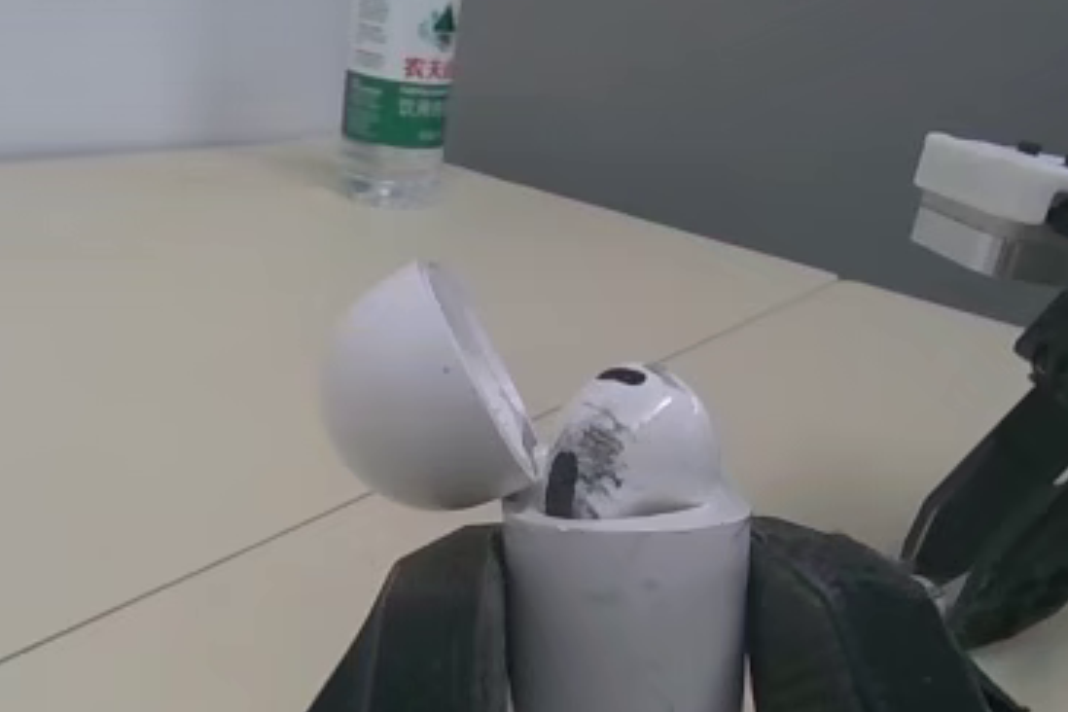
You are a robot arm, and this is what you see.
**Image-space vertical direction needed to move the lid onto the white earbud case near (617,672): up or down?**
down

**Which direction, right or left, gets the lid over to the white earbud case near (617,672)?**
right

**Based on the image, is the lid more than 0.03 m across? Reply YES or NO.**
NO

